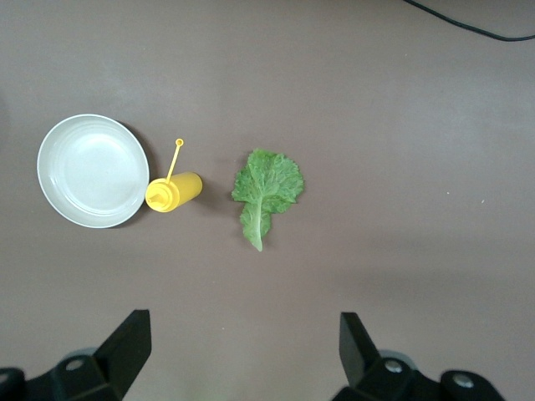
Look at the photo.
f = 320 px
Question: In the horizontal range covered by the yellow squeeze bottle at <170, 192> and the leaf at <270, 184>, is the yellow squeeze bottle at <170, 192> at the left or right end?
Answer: left

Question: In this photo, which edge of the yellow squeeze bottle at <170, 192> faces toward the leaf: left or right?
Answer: right

